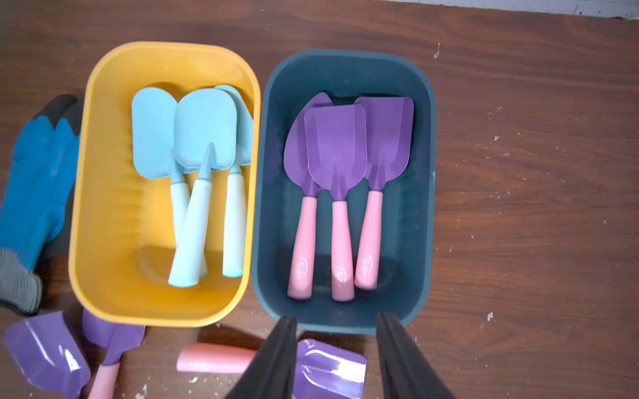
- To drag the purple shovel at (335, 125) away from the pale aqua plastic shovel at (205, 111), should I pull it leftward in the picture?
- no
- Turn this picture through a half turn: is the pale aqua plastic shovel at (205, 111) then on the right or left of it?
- right
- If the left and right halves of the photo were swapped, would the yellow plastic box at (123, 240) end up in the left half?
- no
